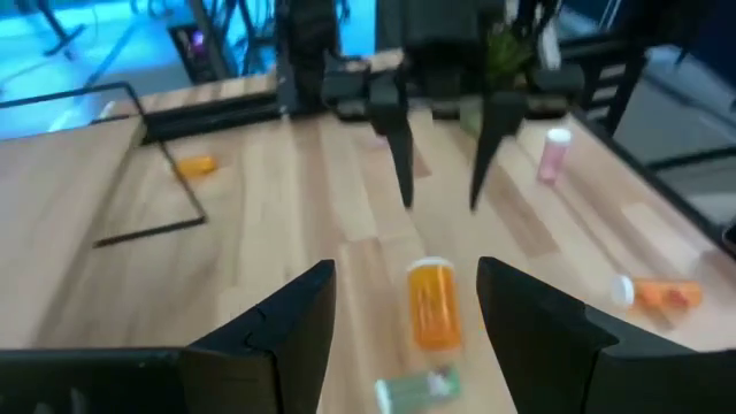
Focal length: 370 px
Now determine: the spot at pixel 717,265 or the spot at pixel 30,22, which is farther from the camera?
spot at pixel 30,22

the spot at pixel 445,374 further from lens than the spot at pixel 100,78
nope

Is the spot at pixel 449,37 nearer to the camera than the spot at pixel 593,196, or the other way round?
spot at pixel 449,37

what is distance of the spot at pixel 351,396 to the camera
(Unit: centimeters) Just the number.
30

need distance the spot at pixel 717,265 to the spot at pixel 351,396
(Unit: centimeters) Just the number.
36

